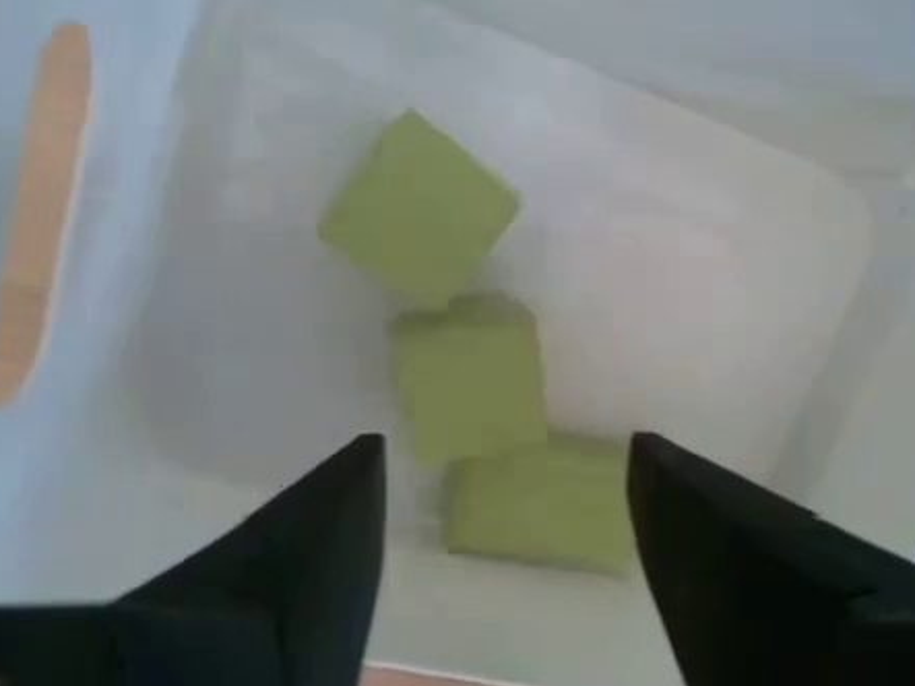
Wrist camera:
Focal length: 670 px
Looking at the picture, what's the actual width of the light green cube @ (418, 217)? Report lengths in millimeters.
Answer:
32 millimeters
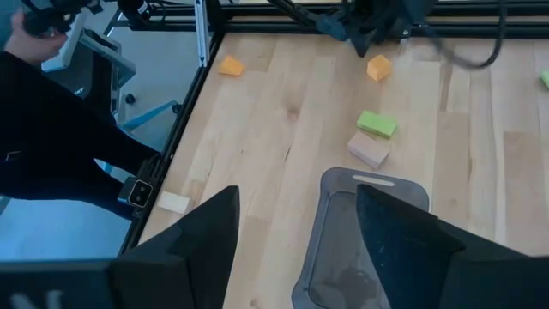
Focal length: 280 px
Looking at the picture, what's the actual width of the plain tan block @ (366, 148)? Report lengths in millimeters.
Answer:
38 millimeters
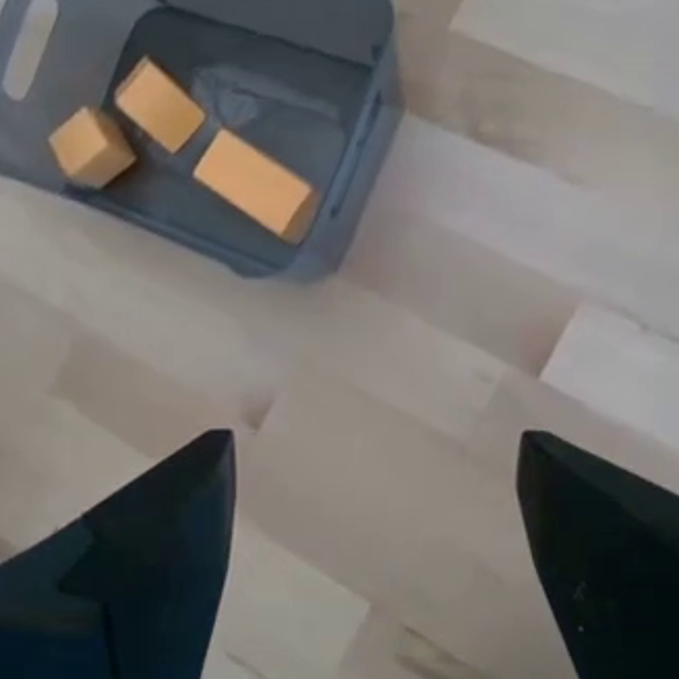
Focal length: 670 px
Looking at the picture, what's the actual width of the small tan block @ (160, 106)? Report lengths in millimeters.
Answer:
30 millimeters
